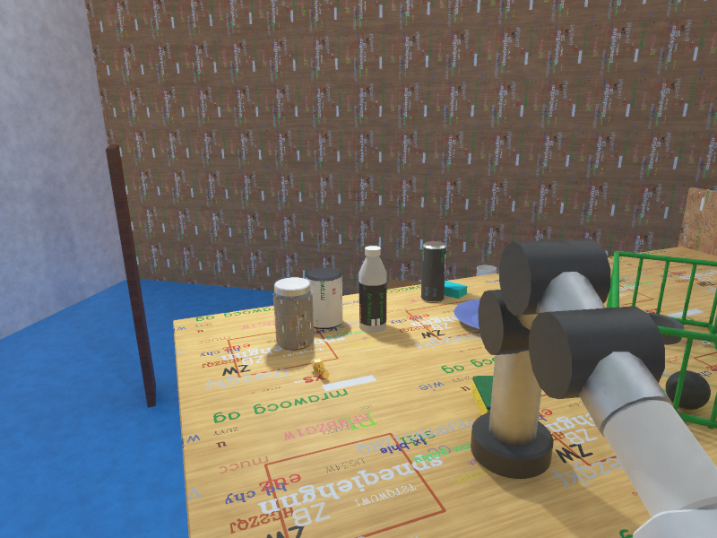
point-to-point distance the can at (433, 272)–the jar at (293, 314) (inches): 14.3
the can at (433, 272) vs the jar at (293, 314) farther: can
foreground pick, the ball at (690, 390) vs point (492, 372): ball at (690, 390)
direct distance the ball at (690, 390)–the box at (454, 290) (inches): 21.0
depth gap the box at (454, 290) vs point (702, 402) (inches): 17.8
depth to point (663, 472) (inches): 13.8
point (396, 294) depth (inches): 47.7
